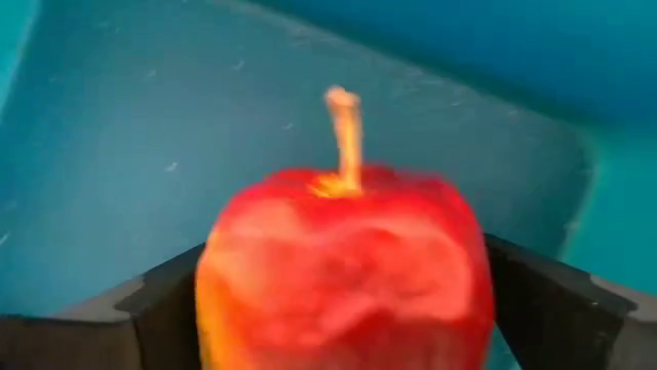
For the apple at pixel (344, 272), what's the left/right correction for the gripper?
left by 0.7 cm
